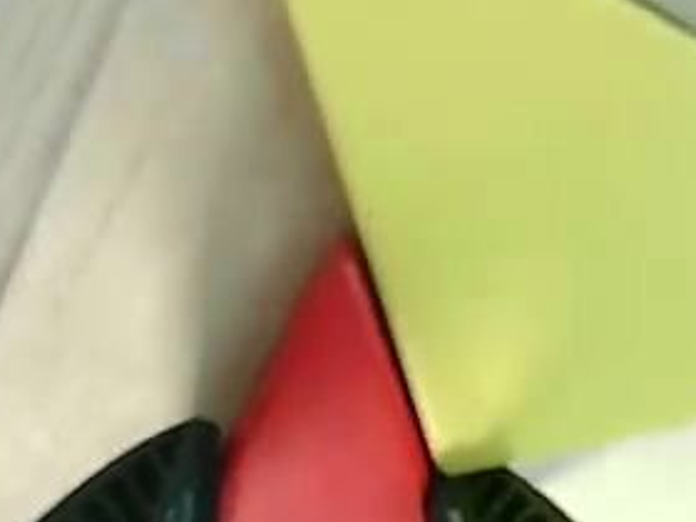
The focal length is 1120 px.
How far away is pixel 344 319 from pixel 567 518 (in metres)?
0.03

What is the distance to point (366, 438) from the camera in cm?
11.2

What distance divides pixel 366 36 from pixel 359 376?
0.112ft

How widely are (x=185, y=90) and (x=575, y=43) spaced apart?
35 millimetres

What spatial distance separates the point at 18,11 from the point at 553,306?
0.05m

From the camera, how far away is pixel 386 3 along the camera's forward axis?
0.303ft

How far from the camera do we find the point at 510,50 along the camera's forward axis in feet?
0.31

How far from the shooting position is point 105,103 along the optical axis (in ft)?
0.34

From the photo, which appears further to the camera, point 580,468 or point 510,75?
point 580,468

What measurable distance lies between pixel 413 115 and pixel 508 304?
2.1 centimetres

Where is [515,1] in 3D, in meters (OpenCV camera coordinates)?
(0.014, -0.021, 0.091)

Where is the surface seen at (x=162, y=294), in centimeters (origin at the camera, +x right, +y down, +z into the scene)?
(-1.9, 0.3, 11.3)

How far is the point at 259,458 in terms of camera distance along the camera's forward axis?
0.11m

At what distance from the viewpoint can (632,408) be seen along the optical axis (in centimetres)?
10.9

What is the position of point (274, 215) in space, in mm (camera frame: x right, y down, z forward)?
(-7, -4, 108)

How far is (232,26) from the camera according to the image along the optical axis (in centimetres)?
9.9

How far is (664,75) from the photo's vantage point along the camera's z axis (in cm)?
9.3

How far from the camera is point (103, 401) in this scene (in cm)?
11.9

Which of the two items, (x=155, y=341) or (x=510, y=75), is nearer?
(x=510, y=75)
